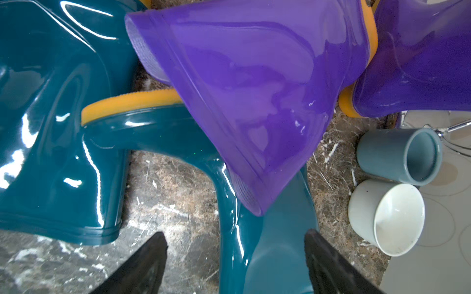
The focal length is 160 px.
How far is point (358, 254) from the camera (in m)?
0.31
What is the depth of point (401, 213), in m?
0.29
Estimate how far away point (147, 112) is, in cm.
11.9
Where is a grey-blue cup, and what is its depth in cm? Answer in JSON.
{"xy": [398, 154], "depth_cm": 22.8}
